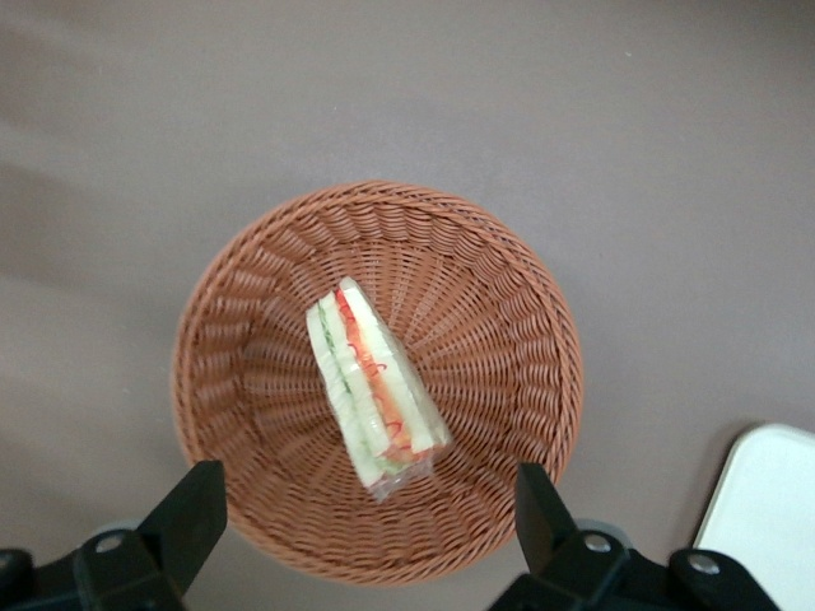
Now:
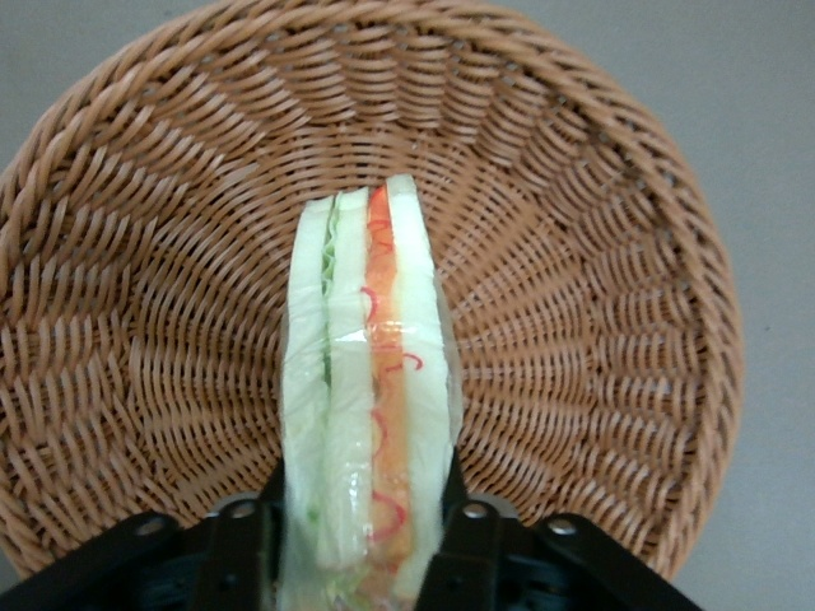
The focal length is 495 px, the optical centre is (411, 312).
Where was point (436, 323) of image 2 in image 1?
[386, 346]
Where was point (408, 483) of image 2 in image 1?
[398, 412]
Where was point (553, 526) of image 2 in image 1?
on the gripper
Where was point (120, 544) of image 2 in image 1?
on the gripper
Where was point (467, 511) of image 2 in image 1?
on the gripper
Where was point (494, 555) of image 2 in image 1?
on the gripper
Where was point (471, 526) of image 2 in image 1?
on the gripper
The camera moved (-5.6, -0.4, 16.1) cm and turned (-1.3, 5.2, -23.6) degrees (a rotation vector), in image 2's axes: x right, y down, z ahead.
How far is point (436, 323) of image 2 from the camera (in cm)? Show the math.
In image 1: (386, 346)
Lens distortion: small
Corrected for the turn = (386, 346) rotated by (1.3, -5.2, 23.6) degrees = (333, 313)
Disparity in x = 333 − 436 = -103 px
Pixels from centre = 333 − 411 = -78 px
Depth = (focal length × move right − pixels from centre × move ahead) ÷ disparity = (495 × (-5.6) − (-78) × 16.1) ÷ (-103) = (-2772 − (-1255.8)) ÷ (-103) = -1516.2 ÷ (-103) = 14.7 cm
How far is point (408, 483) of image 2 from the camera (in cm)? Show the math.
In image 1: (398, 412)
Lens distortion: small
Corrected for the turn = (398, 412) rotated by (1.3, -5.2, 23.6) degrees = (317, 379)
Disparity in y = 379 − 483 = -104 px
Pixels from centre = 379 − 312 = 67 px
Depth = (focal length × move down − pixels from centre × move ahead) ÷ disparity = (495 × (-0.4) − 67 × 16.1) ÷ (-104) = (-198 − 1078.7) ÷ (-104) = -1276.7 ÷ (-104) = 12.3 cm
